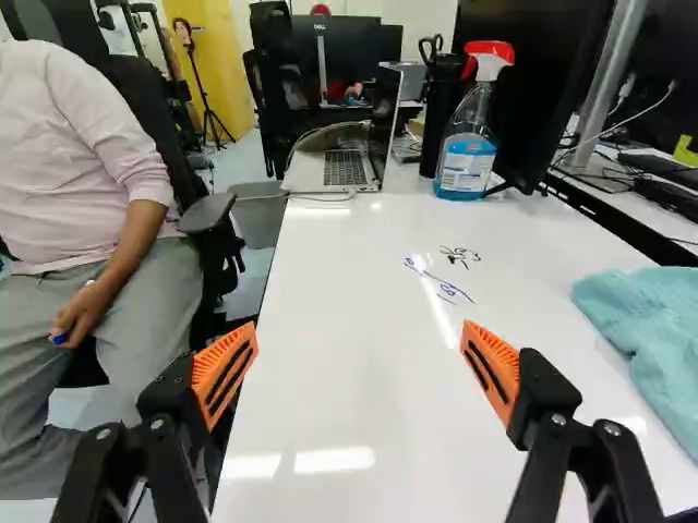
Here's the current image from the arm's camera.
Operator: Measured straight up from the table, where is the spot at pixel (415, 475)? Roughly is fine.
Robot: 0 cm.
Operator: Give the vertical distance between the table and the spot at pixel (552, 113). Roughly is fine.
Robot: 18 cm.
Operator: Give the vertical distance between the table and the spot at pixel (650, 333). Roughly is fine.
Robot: 2 cm.
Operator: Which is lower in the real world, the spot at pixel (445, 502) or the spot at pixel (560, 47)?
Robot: The spot at pixel (445, 502).
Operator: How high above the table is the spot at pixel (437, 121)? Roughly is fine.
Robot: 14 cm.
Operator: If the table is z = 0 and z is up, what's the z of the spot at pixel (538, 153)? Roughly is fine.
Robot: 11 cm.
